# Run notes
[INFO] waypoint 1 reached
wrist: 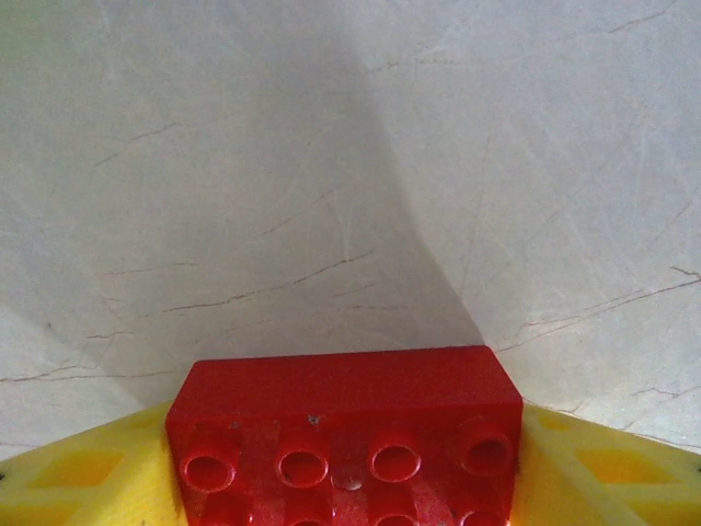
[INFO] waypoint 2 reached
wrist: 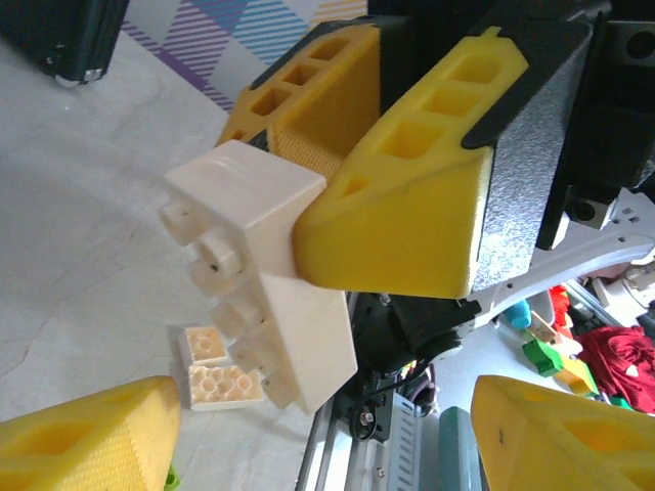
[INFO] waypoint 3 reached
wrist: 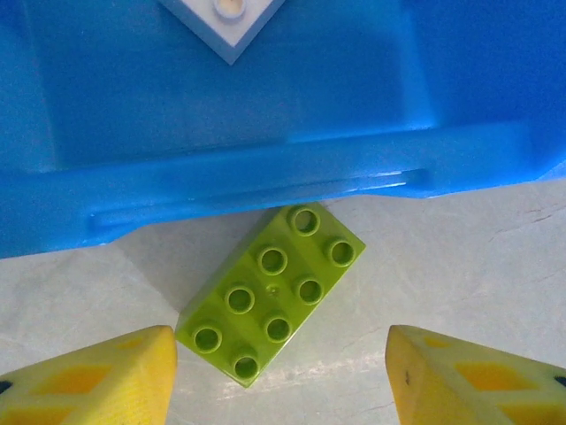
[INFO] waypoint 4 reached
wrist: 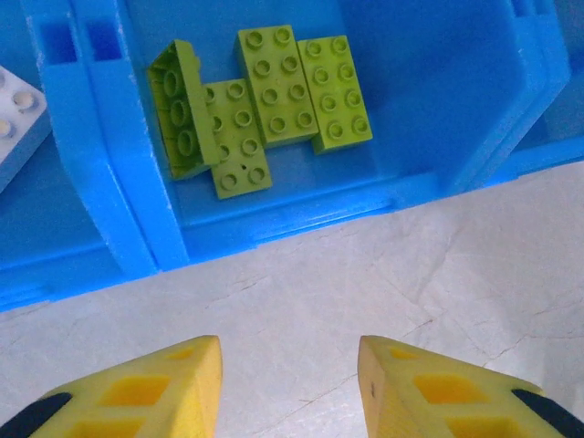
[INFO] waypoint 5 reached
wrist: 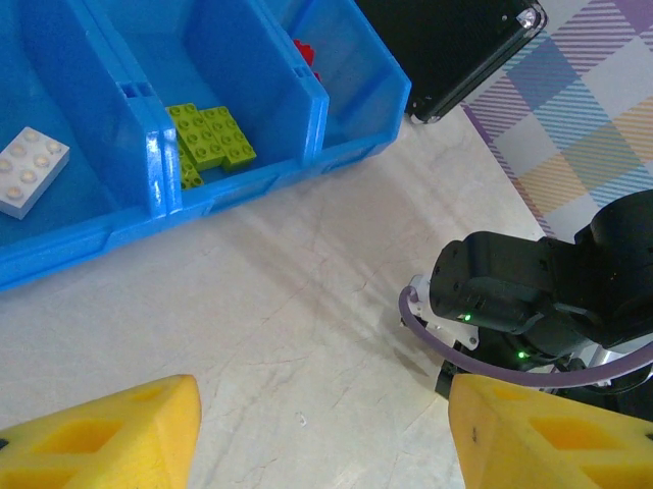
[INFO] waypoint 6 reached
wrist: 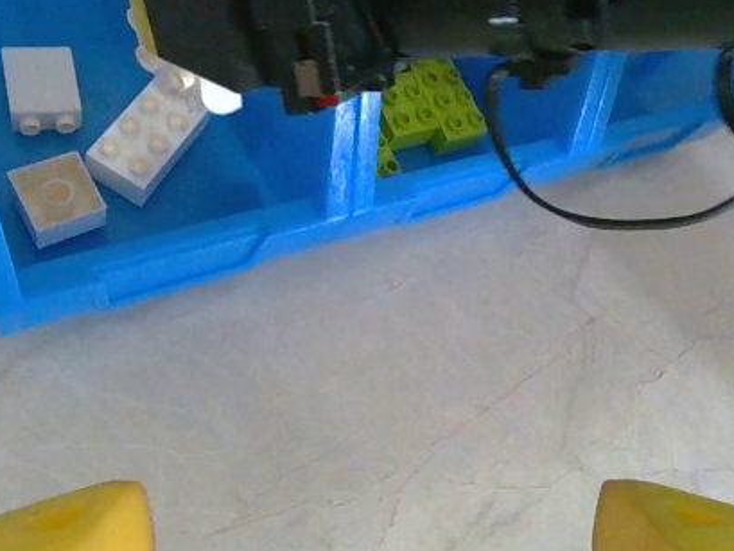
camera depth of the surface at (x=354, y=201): 32 centimetres
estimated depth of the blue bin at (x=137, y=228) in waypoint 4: 12 centimetres
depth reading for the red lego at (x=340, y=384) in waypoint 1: 8 centimetres
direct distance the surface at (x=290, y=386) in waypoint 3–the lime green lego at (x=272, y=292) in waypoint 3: 5 centimetres
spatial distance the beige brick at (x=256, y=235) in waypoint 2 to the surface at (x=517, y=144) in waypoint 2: 5 centimetres
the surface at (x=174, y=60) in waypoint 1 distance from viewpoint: 7 centimetres
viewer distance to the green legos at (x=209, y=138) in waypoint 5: 38 centimetres
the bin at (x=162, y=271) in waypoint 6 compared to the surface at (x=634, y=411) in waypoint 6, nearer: The bin at (x=162, y=271) in waypoint 6
